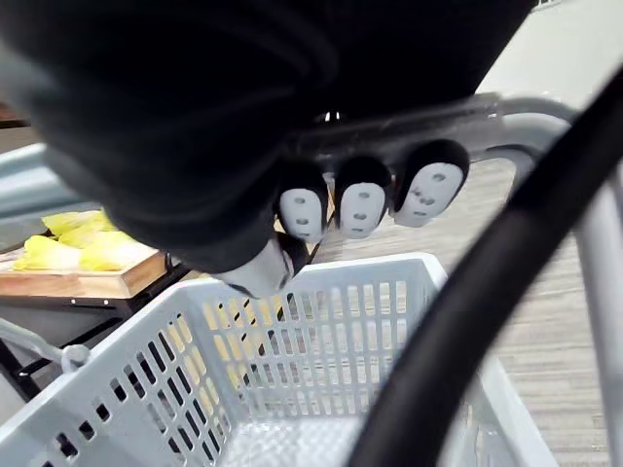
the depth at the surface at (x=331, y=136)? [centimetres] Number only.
7.7
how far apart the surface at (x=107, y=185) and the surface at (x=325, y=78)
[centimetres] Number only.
5.0
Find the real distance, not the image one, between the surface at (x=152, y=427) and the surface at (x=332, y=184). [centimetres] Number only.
27.1
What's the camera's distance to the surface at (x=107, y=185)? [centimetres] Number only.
5.6
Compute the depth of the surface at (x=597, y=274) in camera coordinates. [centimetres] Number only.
6.9
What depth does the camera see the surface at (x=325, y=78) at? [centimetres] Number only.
6.4
